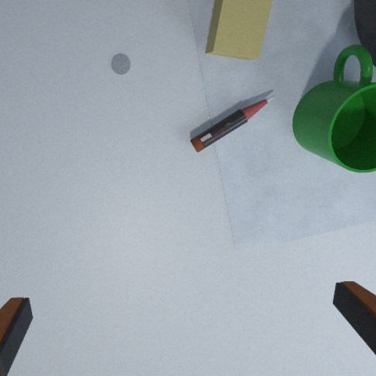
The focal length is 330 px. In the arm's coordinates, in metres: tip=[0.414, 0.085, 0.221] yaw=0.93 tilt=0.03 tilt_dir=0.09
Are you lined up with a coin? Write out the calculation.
Coin: at (121, 64)
Where the gripper would land: (149, 134)
Error right in the image: about -0.027 m
Error up in the image: about 0.082 m
Image right, in the arm's axes = (cos(yaw), sin(yaw)) = (cos(0.93), sin(0.93)) = (0.598, 0.802)
Image up, in the arm's axes = (-sin(yaw), cos(yaw)) = (-0.802, 0.598)
Move = error right * image right + error up * image up = -0.027 * (0.598, 0.802) + 0.082 * (-0.802, 0.598) = (-0.082, 0.027) m
New position = tip + move = (0.414, 0.085) + (-0.082, 0.027) = (0.332, 0.112) m
Length of the move = sqrt((-0.082)^2 + 0.027^2) = 0.086 m
Lined up (within 0.02 m)? 0.086 >= 0.02, so no
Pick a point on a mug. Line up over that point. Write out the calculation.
Mug: at (355, 123)
Where the gripper would land: (149, 134)
Error right in the image: about 0.252 m
Error up in the image: about 0.001 m
Image right, in the arm's axes = (cos(yaw), sin(yaw)) = (cos(0.93), sin(0.93)) = (0.598, 0.802)
Image up, in the arm's axes = (-sin(yaw), cos(yaw)) = (-0.802, 0.598)
Move = error right * image right + error up * image up = 0.252 * (0.598, 0.802) + 0.001 * (-0.802, 0.598) = (0.150, 0.203) m
New position = tip + move = (0.414, 0.085) + (0.150, 0.203) = (0.564, 0.288) m
Length of the move = sqrt(0.150^2 + 0.203^2) = 0.252 m
Lined up before moving (within 0.02 m)? 0.252 >= 0.02, so no
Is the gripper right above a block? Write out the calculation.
Block: at (238, 28)
Where the gripper would land: (149, 134)
Error right in the image: about 0.092 m
Error up in the image: about 0.109 m
Image right, in the arm's axes = (cos(yaw), sin(yaw)) = (cos(0.93), sin(0.93)) = (0.598, 0.802)
Image up, in the arm's axes = (-sin(yaw), cos(yaw)) = (-0.802, 0.598)
Move = error right * image right + error up * image up = 0.092 * (0.598, 0.802) + 0.109 * (-0.802, 0.598) = (-0.032, 0.139) m
New position = tip + move = (0.414, 0.085) + (-0.032, 0.139) = (0.382, 0.224) m
Length of the move = sqrt((-0.032)^2 + 0.139^2) = 0.143 m
Lined up (within 0.02 m)? 0.143 >= 0.02, so no
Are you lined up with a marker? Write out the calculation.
Marker: at (227, 125)
Where the gripper would land: (149, 134)
Error right in the image: about 0.091 m
Error up in the image: about 0.009 m
Image right, in the arm's axes = (cos(yaw), sin(yaw)) = (cos(0.93), sin(0.93)) = (0.598, 0.802)
Image up, in the arm's axes = (-sin(yaw), cos(yaw)) = (-0.802, 0.598)
Move = error right * image right + error up * image up = 0.091 * (0.598, 0.802) + 0.009 * (-0.802, 0.598) = (0.047, 0.078) m
New position = tip + move = (0.414, 0.085) + (0.047, 0.078) = (0.461, 0.163) m
Length of the move = sqrt(0.047^2 + 0.078^2) = 0.091 m
Lined up (within 0.02 m)? 0.091 >= 0.02, so no
